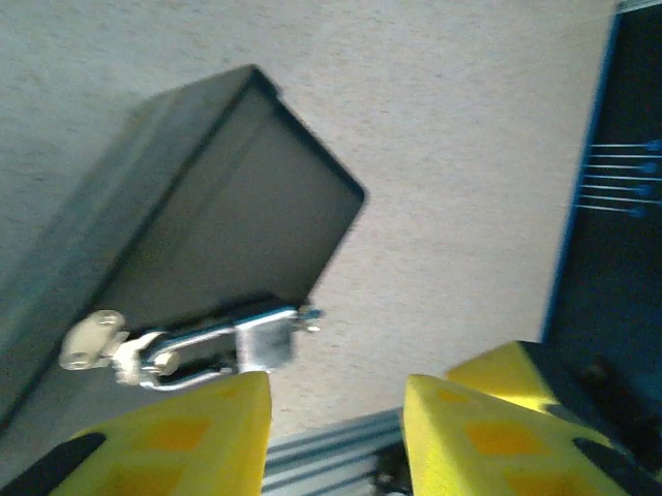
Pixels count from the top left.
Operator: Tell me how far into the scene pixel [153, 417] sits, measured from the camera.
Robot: 3 inches
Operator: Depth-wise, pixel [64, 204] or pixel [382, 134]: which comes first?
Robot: Pixel [64, 204]
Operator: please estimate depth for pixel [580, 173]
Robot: 28 inches
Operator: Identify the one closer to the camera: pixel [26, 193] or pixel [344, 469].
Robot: Pixel [26, 193]
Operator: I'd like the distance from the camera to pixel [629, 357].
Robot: 26 inches
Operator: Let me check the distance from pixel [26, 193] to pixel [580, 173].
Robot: 31 inches
